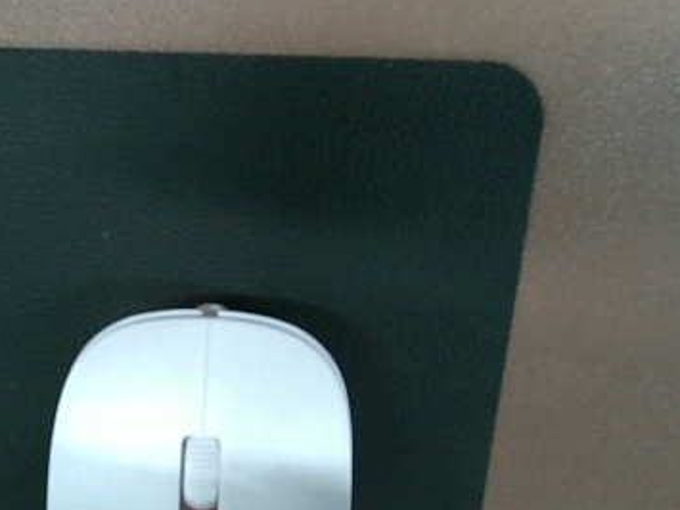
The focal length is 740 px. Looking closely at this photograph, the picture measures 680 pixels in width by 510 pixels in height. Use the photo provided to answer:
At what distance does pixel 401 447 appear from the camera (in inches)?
6.48

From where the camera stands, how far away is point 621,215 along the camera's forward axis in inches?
6.08

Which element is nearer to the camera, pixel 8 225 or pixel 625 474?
pixel 8 225

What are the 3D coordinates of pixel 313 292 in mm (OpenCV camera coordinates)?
(-6, 8, 154)

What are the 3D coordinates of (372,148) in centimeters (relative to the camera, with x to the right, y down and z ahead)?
(0.6, -2.0, 14.7)

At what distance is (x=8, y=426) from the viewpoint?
0.517 feet

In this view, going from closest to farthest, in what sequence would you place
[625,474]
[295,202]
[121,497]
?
[121,497], [295,202], [625,474]

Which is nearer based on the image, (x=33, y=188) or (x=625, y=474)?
(x=33, y=188)

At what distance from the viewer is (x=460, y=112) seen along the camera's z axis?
147 millimetres

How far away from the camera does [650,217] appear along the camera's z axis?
15.5cm

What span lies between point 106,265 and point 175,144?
0.095 feet

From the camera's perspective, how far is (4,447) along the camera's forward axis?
15.9 centimetres

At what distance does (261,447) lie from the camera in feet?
0.43

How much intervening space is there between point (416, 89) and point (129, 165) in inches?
2.25

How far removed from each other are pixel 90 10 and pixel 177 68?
0.063 ft

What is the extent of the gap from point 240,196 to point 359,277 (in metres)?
0.03

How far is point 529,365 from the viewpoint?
0.16 m
